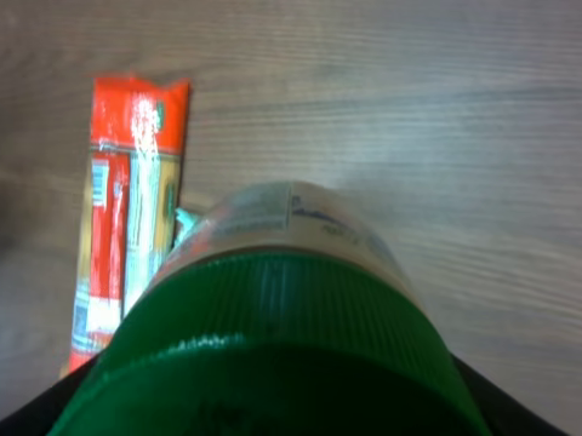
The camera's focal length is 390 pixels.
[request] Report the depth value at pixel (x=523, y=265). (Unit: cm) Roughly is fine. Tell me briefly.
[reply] Roughly 30 cm from the viewpoint.
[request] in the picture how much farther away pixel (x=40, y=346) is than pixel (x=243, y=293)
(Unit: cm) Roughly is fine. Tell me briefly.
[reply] Depth difference is 32 cm.
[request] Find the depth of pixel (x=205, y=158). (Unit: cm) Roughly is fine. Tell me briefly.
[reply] It's 34 cm away.
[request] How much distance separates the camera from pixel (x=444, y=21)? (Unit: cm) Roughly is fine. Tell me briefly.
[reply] I'd say 30 cm.
